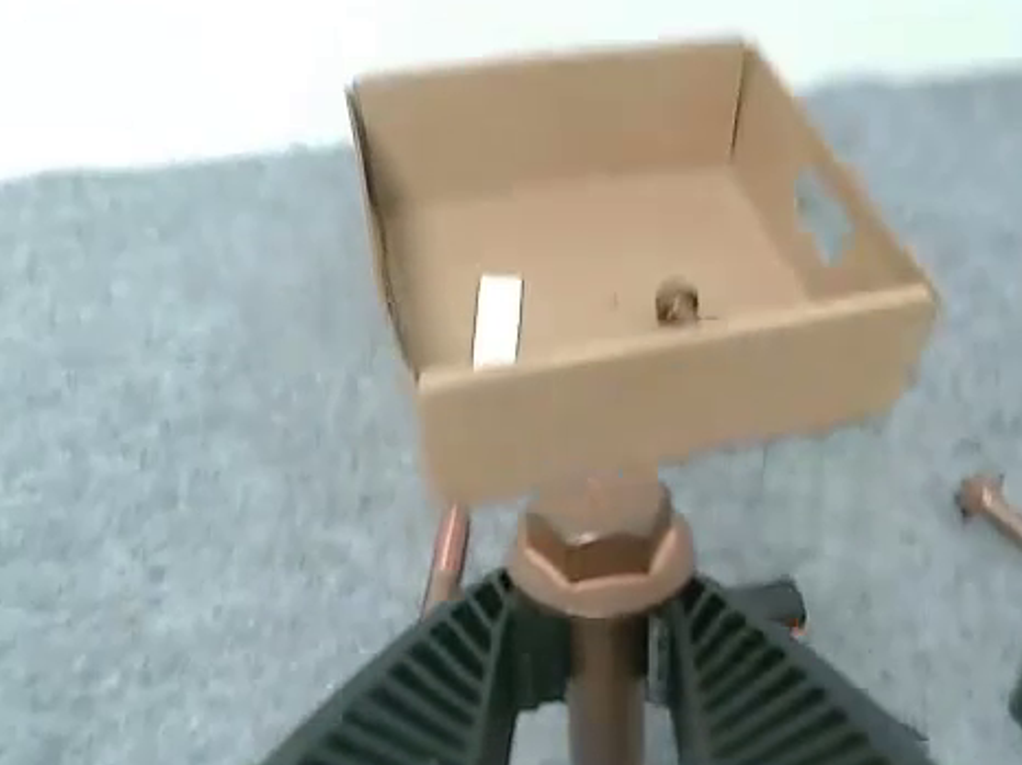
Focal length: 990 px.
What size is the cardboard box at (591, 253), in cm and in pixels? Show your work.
Actual span ≈ 20.8 cm
Endpoints: (384, 298), (865, 194)
Apparent span = √((865 - 384)² + (298 - 194)²) = 492 px
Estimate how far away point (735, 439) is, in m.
0.38
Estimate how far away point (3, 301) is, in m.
0.41
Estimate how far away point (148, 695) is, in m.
0.30
